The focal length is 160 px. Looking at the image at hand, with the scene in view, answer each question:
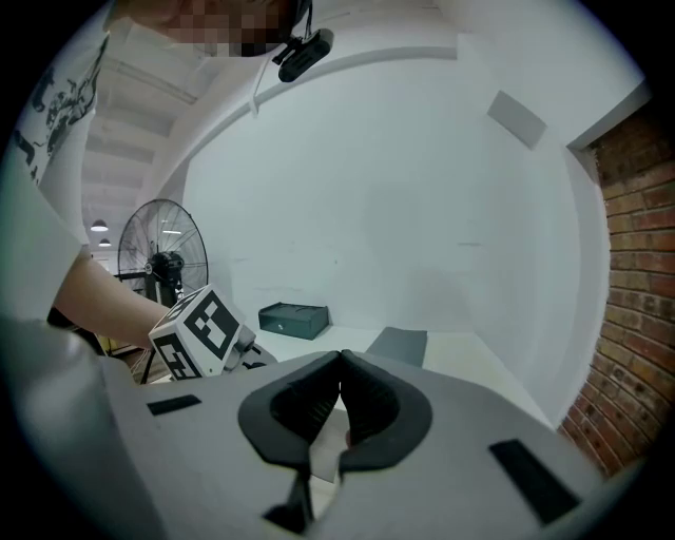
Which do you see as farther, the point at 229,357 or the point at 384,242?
the point at 384,242

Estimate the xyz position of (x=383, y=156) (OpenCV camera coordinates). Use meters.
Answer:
(0.172, -0.440, 0.537)

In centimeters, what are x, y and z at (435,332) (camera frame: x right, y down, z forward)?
(35.4, 23.7, 51.5)

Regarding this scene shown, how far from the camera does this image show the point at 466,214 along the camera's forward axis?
1.495 feet

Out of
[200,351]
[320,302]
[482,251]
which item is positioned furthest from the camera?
[320,302]

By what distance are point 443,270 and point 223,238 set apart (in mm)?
1168

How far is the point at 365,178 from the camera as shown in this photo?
56.7cm

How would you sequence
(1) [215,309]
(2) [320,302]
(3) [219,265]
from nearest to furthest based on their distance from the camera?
(1) [215,309]
(2) [320,302]
(3) [219,265]

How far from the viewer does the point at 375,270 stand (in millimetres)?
579

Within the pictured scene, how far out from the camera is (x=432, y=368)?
13.18 inches

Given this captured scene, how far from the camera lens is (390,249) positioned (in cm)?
55.6

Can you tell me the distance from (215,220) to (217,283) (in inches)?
16.42

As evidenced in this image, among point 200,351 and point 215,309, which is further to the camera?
point 215,309

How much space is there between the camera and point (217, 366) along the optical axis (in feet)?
0.39

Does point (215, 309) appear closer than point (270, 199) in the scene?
Yes

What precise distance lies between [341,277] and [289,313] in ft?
0.83

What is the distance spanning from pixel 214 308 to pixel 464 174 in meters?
0.77

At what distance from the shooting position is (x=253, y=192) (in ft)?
2.47

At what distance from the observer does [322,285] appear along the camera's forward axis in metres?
0.66

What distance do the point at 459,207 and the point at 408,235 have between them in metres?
0.21

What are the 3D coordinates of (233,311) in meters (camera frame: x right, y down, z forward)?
(-0.133, 0.054, 0.176)

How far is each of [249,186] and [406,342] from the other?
3.433 feet

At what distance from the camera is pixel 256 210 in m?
0.75
